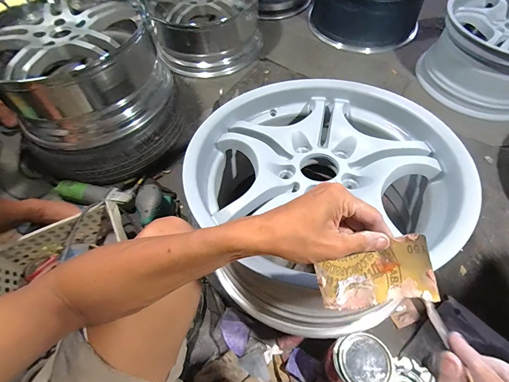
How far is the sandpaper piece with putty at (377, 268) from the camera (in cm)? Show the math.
Endpoints: (320, 294), (432, 266)
Actual span ≈ 11.7 cm
Span in the image = √((432 - 320)² + (294 - 266)²) = 115 px
Focal length ≈ 280 px
Depth = focal length · actual span / span in the image = 280 · 11.7 / 115 = 28.5 cm
